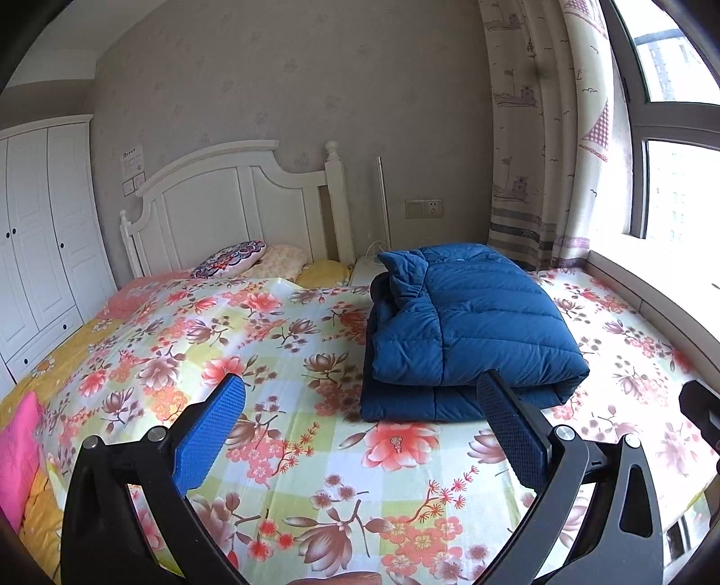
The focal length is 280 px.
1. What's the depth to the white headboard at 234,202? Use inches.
47.8 inches from the camera.
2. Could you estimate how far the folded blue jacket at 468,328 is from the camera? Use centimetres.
It's about 25.4 centimetres away.
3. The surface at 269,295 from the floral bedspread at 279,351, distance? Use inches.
Looks like 8.0 inches.
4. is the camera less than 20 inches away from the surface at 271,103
No
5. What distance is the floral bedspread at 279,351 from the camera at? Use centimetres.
Depth: 43.3 centimetres.
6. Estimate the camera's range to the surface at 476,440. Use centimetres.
24.2 centimetres, roughly.
